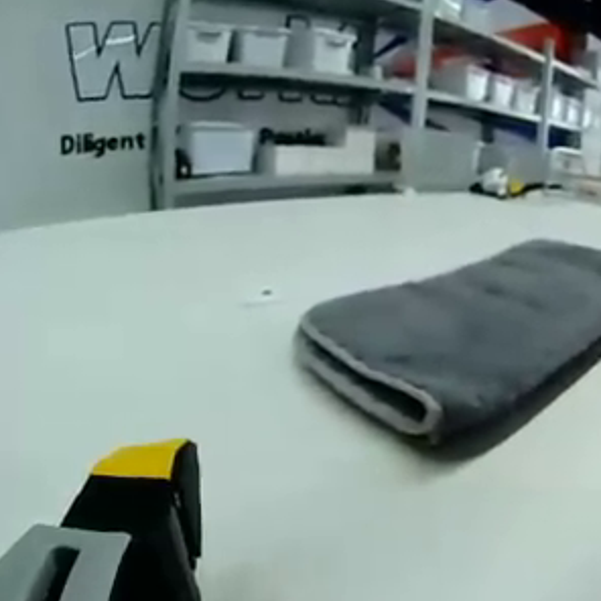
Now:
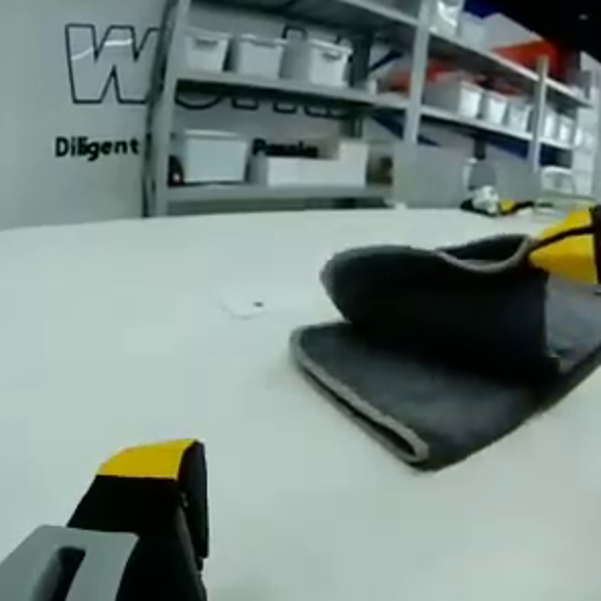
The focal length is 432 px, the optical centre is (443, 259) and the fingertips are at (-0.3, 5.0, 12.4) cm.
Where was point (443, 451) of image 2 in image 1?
[453, 436]
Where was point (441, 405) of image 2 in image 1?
[451, 389]
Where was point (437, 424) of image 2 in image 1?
[447, 409]
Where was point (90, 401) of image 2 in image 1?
[96, 395]
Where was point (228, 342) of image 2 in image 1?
[236, 333]
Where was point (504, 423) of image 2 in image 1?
[515, 407]
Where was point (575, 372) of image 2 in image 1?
[589, 354]
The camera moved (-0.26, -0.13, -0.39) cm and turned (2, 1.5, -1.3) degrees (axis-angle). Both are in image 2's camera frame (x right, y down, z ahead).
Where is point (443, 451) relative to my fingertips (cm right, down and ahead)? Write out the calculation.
Same point in image 1: (453, 436)
Lens distortion: too large to triangulate
Depth ≈ 20.3 cm
Right of the camera ≈ 0.0 cm
Down from the camera ≈ 9.7 cm
Offset = (right, down, depth) − fingertips = (0.0, 9.7, 20.3) − (-0.3, 5.0, 12.4) = (0.3, 4.7, 7.9) cm
Would closing now pinch that exact spot? no
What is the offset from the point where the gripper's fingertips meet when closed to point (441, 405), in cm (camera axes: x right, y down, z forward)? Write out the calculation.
Same point in image 1: (451, 389)
Lens distortion: small
With the camera's turn undone = (451, 389) rotated by (-2, -1.5, 1.3) degrees = (437, 406)
Shift in x = 437 − 441 = -4 px, too small to triangulate
Depth ≈ 24.7 cm
Right of the camera ≈ -0.1 cm
Down from the camera ≈ 8.6 cm
Offset = (right, down, depth) − fingertips = (-0.1, 8.6, 24.7) − (-0.3, 5.0, 12.4) = (0.2, 3.6, 12.3) cm
Would closing now pinch that exact spot? no
